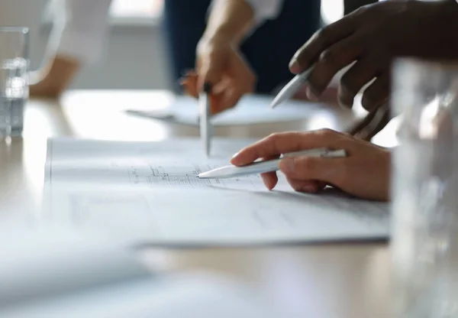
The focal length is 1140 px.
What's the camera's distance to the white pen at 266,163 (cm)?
100.3 centimeters

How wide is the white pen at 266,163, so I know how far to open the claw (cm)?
1.0 centimeters

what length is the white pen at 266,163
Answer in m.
0.132 meters

